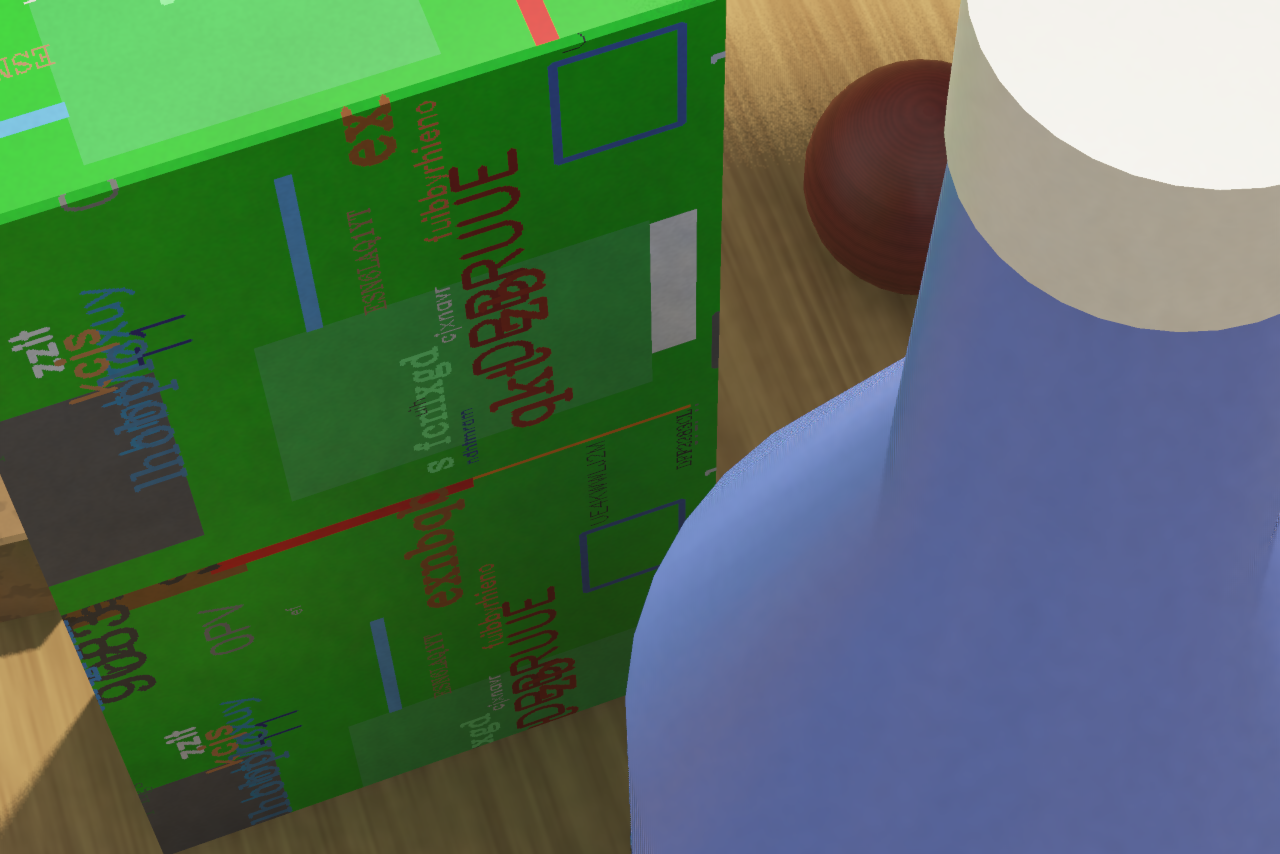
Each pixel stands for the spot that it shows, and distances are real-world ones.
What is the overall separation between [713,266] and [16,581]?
158 mm

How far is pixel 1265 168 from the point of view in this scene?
0.18m

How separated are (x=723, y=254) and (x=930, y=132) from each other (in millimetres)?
52

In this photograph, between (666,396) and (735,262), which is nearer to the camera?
(666,396)

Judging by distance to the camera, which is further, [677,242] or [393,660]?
[393,660]

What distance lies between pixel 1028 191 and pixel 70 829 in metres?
0.32

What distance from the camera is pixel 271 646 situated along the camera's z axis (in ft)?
1.41

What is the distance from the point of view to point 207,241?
0.34m

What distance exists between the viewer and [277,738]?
457mm

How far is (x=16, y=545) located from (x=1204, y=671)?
0.905 feet

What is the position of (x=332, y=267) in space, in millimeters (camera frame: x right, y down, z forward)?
(-36, -18, 352)

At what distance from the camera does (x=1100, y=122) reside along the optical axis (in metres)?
0.18

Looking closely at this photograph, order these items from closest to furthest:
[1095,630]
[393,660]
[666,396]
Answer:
[1095,630] → [666,396] → [393,660]

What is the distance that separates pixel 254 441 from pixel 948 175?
7.29 inches

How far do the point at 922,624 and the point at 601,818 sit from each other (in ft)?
0.81

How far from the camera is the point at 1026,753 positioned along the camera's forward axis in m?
0.25

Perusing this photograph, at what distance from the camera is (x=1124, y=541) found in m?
0.22

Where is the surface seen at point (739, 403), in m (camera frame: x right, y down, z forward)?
(0.017, -0.004, 0.518)

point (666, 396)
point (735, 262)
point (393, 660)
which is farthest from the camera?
point (735, 262)

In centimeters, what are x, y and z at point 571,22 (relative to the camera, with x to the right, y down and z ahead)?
(-0.7, -4.4, 33.2)

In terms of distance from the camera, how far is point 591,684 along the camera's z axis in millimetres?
483

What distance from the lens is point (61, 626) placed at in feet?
1.64
